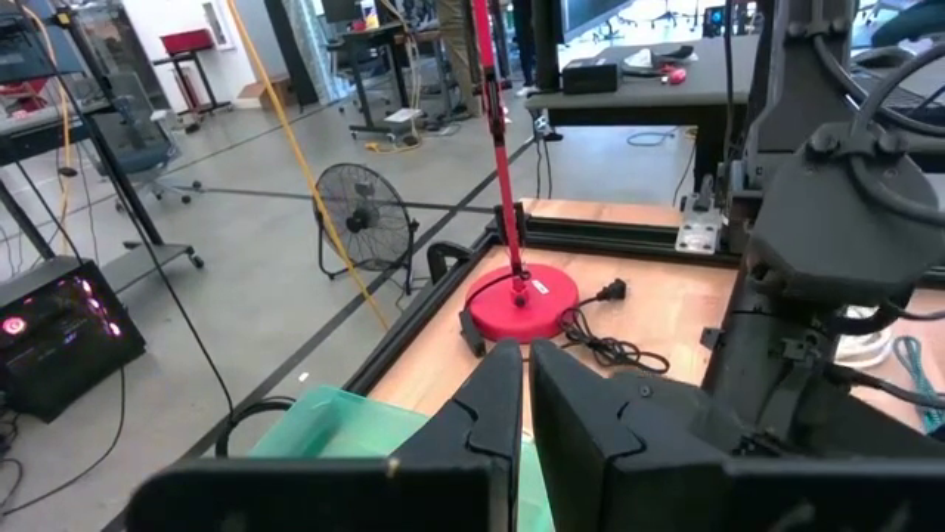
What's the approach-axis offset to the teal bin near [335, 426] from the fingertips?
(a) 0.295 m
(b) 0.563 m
a
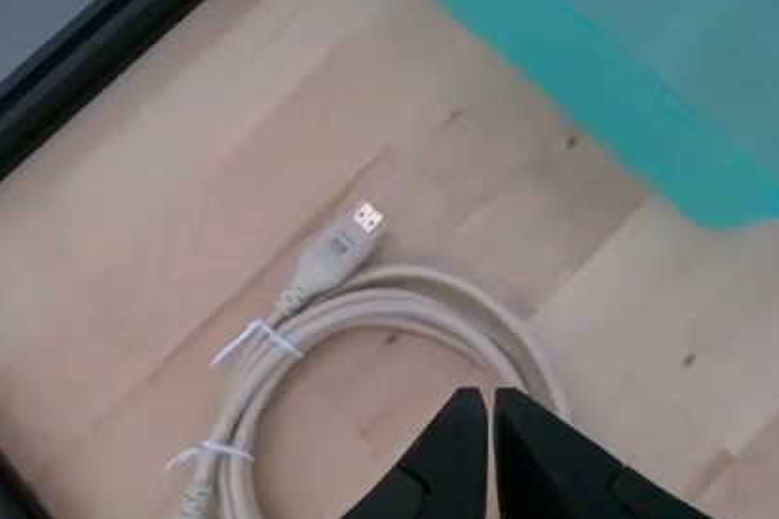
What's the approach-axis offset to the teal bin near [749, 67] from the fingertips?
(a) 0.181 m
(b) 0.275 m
a
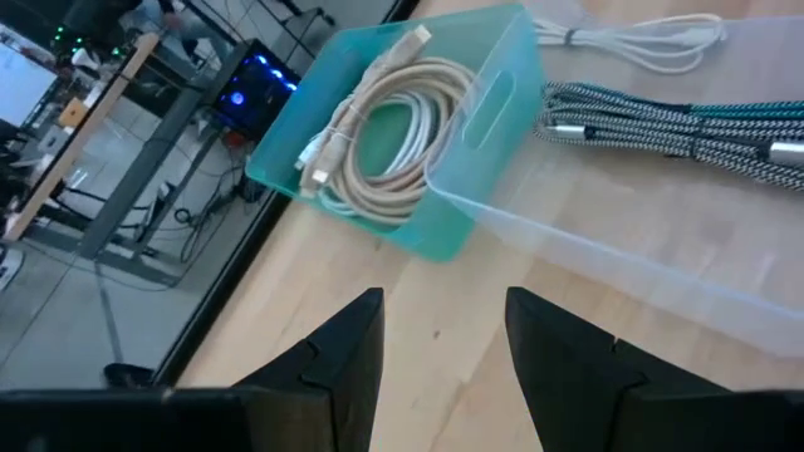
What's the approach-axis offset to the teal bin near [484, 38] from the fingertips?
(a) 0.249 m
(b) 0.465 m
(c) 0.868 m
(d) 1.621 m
a
